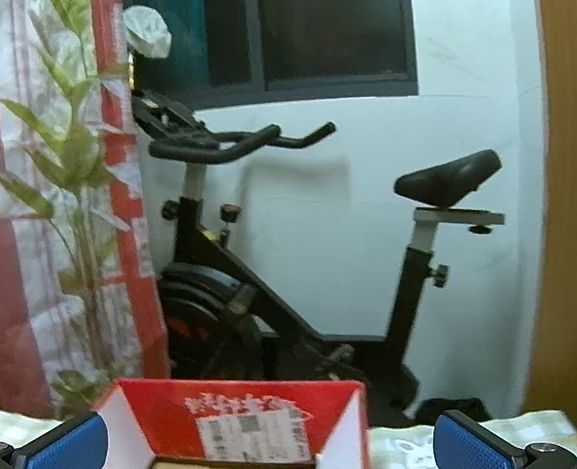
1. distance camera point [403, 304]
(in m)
1.12 metres.
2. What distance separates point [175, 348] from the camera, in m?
1.35 metres.
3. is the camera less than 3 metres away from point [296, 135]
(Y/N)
Y.
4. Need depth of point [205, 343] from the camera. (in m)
1.31 metres.
